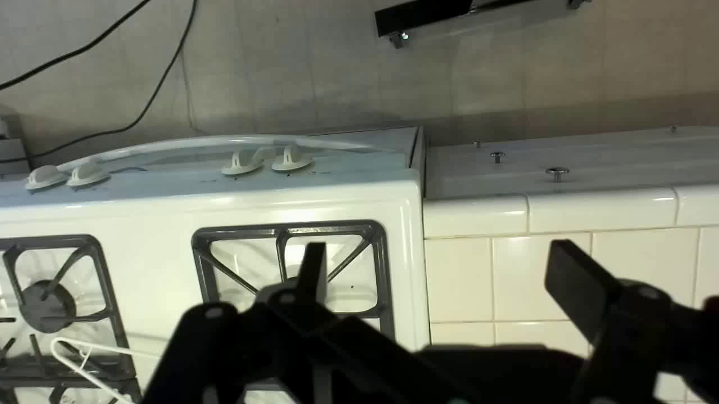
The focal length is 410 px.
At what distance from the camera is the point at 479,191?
0.549m

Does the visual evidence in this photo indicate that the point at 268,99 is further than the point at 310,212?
Yes

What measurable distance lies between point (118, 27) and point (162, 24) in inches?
4.98

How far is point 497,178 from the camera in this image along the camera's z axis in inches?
25.07

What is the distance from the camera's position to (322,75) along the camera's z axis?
104.0cm

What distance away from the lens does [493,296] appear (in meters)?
0.517

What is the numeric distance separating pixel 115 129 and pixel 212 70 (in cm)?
33.2

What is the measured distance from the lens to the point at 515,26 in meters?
0.963

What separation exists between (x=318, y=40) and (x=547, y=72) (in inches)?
21.91

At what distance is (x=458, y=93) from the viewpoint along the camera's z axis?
1015mm

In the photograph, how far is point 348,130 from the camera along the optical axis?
1.067m

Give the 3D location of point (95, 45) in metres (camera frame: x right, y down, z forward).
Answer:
(-0.708, -0.426, 1.097)

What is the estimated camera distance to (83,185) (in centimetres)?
66.2

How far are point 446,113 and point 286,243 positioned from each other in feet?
2.112

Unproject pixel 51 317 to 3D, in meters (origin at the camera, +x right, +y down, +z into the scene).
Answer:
(-0.463, 0.168, 0.615)

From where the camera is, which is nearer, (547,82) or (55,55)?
(547,82)

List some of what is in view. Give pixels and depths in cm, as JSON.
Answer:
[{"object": "stove", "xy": [158, 224], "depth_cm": 55.9}]

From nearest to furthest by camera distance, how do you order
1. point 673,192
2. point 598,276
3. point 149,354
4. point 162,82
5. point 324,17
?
point 598,276 < point 673,192 < point 149,354 < point 324,17 < point 162,82
